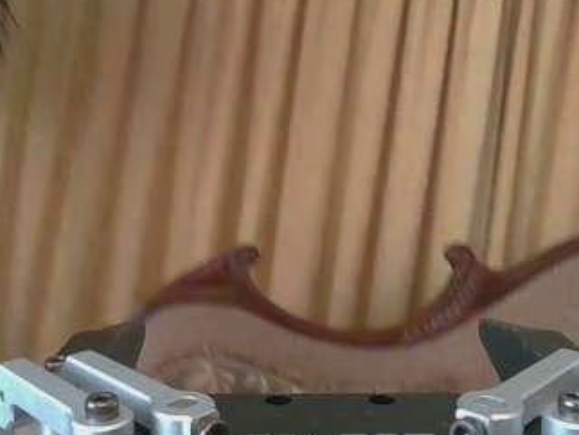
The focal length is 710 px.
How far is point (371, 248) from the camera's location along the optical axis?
2388mm

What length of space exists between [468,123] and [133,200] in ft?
3.703

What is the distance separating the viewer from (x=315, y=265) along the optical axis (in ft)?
7.785

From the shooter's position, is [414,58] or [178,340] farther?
[414,58]

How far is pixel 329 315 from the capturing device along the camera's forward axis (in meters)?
2.377

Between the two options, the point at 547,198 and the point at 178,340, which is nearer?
the point at 178,340

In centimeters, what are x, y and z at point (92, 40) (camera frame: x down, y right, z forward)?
(-57.9, -64.3, 226.6)

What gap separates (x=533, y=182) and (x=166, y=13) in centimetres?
136.3

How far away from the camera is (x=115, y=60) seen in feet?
7.474

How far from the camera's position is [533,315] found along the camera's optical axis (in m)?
1.849

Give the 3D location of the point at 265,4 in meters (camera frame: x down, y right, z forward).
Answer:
(-0.703, -0.080, 2.292)

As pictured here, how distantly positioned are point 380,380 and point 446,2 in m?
1.261

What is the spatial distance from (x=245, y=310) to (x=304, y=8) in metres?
1.055

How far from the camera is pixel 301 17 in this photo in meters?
2.302

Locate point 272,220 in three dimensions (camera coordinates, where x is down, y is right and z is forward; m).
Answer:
(0.006, -0.058, 2.362)

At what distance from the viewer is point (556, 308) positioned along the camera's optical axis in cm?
184.7

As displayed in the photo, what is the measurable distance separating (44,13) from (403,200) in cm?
132.4

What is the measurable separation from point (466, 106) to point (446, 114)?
68 millimetres

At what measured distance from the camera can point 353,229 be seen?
7.795ft

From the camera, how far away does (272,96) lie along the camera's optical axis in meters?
2.320
